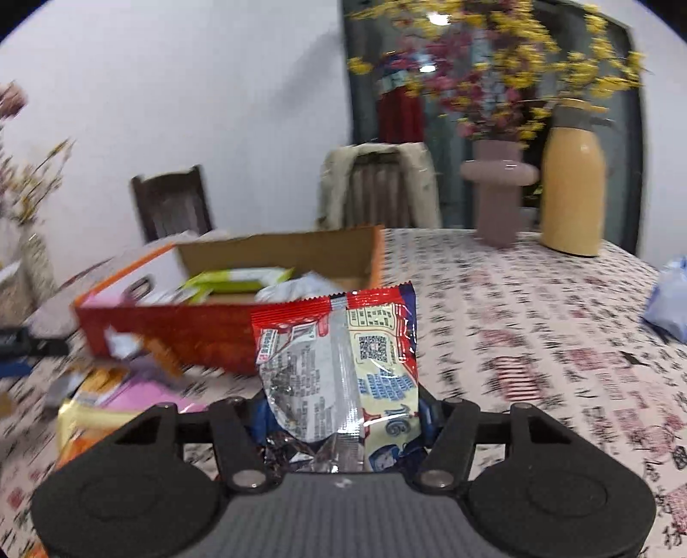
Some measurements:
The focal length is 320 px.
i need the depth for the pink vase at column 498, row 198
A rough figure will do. The camera is 514 mm from the pink vase at column 498, row 198.
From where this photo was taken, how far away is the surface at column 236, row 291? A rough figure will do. Roughly 424 mm from the viewpoint.
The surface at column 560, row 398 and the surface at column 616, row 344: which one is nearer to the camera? the surface at column 560, row 398
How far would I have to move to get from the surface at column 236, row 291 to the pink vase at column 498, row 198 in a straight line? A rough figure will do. My estimate is 477 mm.
